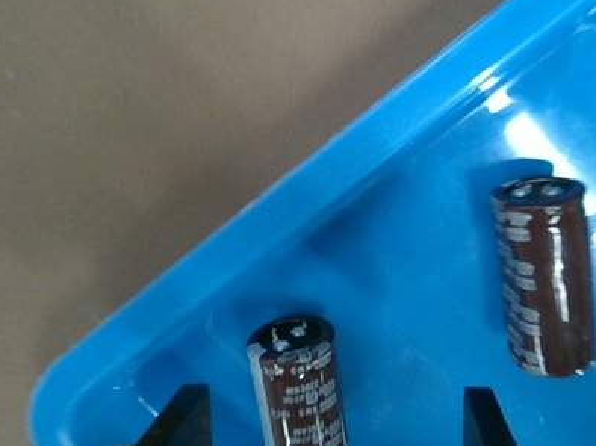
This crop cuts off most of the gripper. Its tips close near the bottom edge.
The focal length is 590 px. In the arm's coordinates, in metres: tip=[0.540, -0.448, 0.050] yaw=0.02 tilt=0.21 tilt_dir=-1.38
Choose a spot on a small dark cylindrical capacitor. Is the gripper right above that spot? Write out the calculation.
Small dark cylindrical capacitor: pixel (540, 216)
Spot straight below the gripper: (337, 365)
Gap right in the picture: about 0.062 m
Gap up in the picture: about 0.054 m
Picture right, in the arm's axes = (cos(yaw), sin(yaw)) = (cos(0.02), sin(0.02)) = (1.000, 0.020)
Picture up, in the arm's axes = (-sin(yaw), cos(yaw)) = (-0.020, 1.000)
Move = gap right * picture right + gap up * picture up = 0.062 * (1.000, 0.020) + 0.054 * (-0.020, 1.000) = (0.061, 0.055) m
Goal = tip + move = (0.540, -0.448) + (0.061, 0.055) = (0.601, -0.393) m
Distance to move = sqrt(0.061^2 + 0.055^2) = 0.082 m
Lined up (within 0.02 m)? 0.082 >= 0.02, so no
